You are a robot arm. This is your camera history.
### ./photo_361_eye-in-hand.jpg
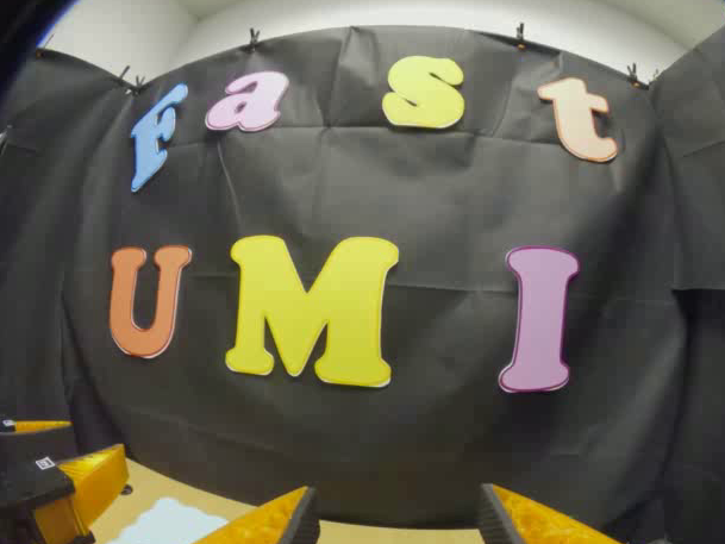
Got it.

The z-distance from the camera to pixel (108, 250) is 101.7cm.
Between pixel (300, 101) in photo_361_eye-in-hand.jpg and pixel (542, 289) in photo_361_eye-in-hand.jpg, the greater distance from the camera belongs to pixel (300, 101) in photo_361_eye-in-hand.jpg.
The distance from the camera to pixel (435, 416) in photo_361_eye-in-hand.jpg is 74.9cm.
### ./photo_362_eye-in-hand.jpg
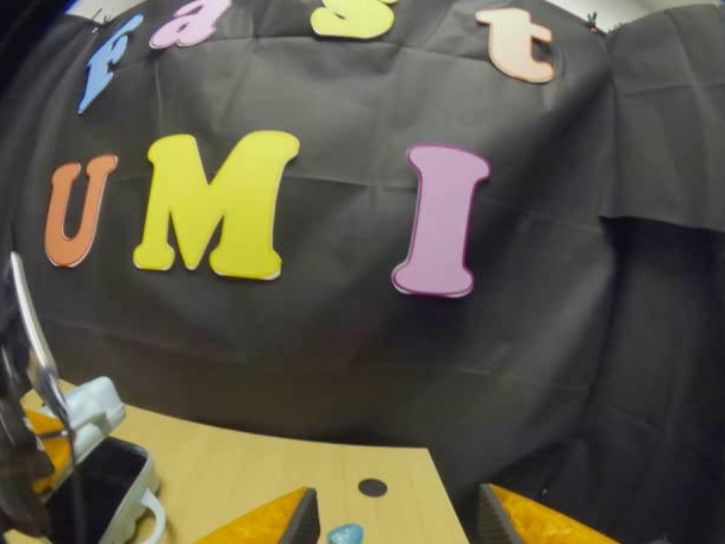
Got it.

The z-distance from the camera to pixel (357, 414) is 81.0cm.
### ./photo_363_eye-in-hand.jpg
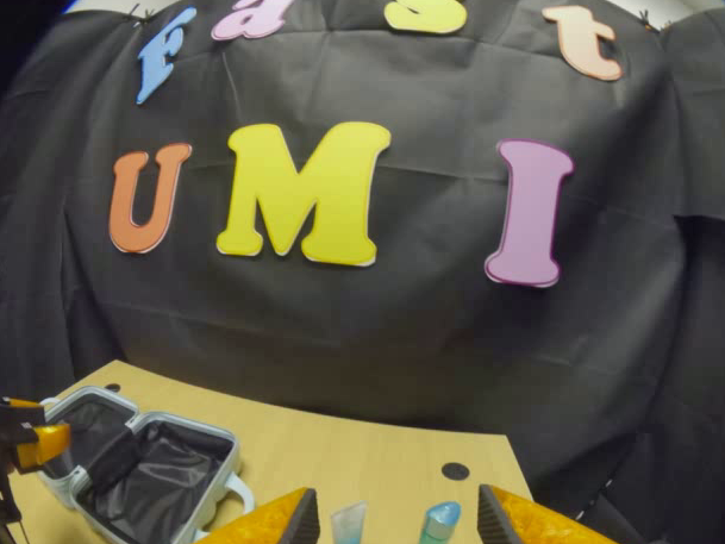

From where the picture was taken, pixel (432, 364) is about 83.1cm away.
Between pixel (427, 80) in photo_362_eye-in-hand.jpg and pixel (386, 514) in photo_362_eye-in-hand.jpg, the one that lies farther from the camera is pixel (427, 80) in photo_362_eye-in-hand.jpg.
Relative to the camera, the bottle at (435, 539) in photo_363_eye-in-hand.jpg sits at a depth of 35.6cm.
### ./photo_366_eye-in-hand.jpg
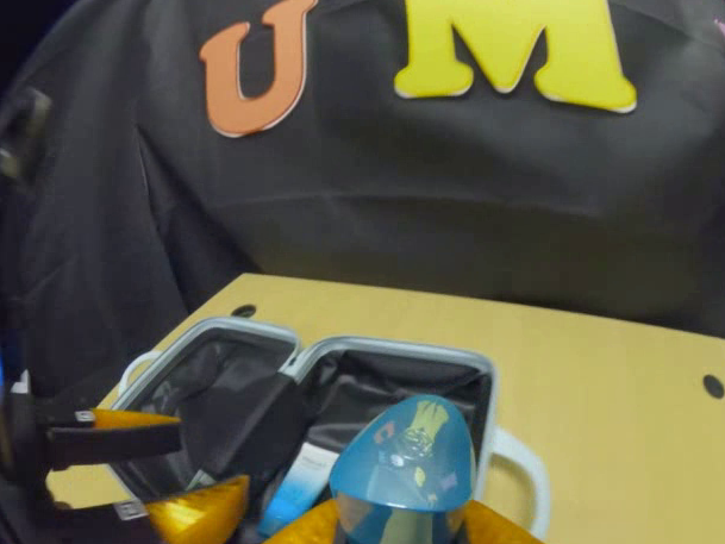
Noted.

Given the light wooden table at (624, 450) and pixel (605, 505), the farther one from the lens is the light wooden table at (624, 450).
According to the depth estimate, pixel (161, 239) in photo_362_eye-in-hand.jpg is 77.3cm from the camera.
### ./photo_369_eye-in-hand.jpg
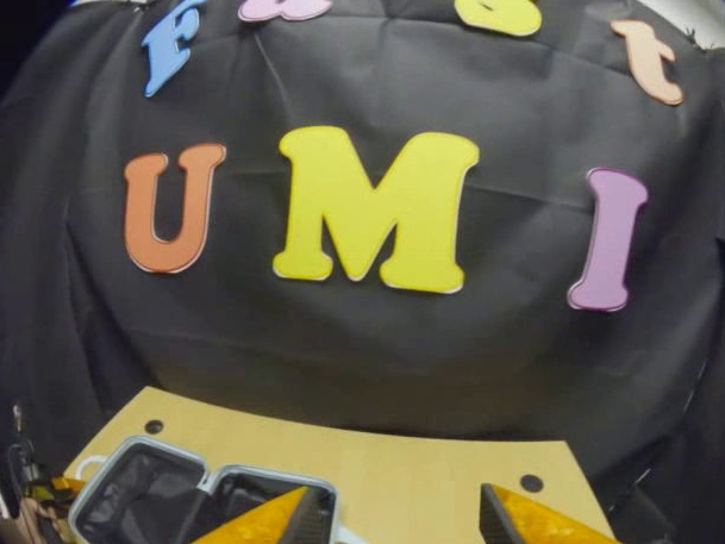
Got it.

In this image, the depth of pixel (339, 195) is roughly 75.1cm.
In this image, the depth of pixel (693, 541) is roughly 52.1cm.
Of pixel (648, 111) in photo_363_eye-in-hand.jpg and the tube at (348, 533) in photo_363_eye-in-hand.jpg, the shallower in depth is the tube at (348, 533) in photo_363_eye-in-hand.jpg.
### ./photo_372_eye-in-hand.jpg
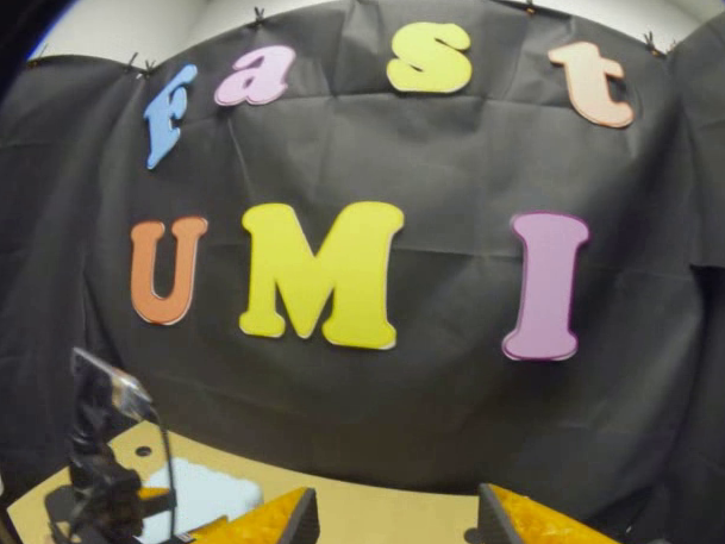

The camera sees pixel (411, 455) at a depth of 80.0cm.
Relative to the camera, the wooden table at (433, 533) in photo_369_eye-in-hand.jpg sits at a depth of 50.5cm.
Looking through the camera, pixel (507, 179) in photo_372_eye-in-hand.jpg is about 76.0cm away.
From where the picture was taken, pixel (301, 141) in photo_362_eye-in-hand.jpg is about 77.9cm away.
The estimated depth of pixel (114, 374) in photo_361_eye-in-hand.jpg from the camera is 94.6cm.
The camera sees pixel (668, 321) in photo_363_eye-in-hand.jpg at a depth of 74.4cm.
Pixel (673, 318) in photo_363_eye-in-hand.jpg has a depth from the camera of 74.2cm.
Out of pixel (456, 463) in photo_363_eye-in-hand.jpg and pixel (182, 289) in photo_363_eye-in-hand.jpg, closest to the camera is pixel (456, 463) in photo_363_eye-in-hand.jpg.
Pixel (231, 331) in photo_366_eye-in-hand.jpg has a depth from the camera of 56.3cm.
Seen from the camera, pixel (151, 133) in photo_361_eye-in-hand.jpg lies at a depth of 103.8cm.
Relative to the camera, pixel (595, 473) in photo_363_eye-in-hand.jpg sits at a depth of 79.2cm.
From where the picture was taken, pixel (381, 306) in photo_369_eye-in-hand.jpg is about 77.9cm away.
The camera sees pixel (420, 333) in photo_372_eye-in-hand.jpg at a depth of 79.1cm.
